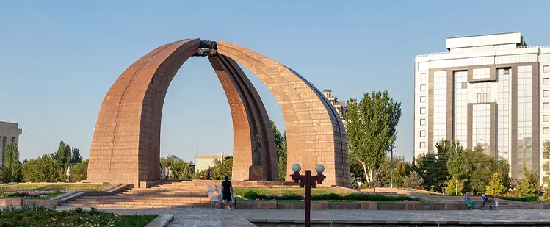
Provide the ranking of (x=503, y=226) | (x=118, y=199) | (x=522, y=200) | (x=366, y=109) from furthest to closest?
(x=366, y=109) → (x=522, y=200) → (x=118, y=199) → (x=503, y=226)

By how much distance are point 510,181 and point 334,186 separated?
41.0m

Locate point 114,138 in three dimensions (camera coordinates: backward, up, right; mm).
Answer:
(-30175, -1172, -7543)

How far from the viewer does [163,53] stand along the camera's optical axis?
3184cm

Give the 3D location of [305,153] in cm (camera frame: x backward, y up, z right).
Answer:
(-3297, -200, 150)

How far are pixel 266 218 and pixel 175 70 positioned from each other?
1692 centimetres

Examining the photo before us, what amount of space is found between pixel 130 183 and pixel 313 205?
1034 cm

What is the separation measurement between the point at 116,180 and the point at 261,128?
11.6 metres

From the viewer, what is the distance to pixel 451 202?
2656cm

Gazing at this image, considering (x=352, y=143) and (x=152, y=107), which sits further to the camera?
(x=352, y=143)

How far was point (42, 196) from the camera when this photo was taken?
76.7 feet

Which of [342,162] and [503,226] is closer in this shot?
[503,226]

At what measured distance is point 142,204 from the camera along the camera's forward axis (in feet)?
75.8

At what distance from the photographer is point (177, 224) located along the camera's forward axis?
15201 mm

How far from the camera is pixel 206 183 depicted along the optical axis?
31.7m

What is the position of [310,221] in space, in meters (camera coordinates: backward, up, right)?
(-16.44, -2.71, 0.90)

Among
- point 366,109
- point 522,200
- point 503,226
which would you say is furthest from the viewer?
point 366,109

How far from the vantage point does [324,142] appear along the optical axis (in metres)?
32.7

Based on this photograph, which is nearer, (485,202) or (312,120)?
(485,202)

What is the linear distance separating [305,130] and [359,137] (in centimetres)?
2038

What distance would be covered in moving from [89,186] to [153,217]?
12.6 meters

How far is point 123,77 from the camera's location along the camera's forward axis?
1240 inches

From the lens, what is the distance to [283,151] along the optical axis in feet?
189
